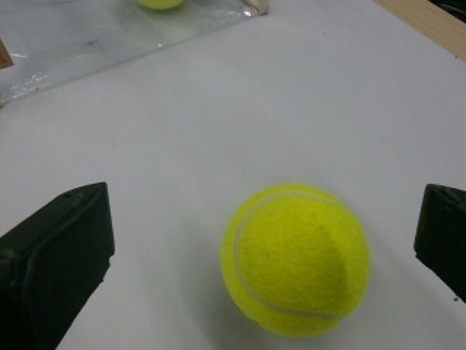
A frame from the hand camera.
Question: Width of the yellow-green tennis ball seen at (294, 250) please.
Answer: roughly 5.9 cm

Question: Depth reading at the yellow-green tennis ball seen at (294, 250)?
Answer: roughly 11.7 cm

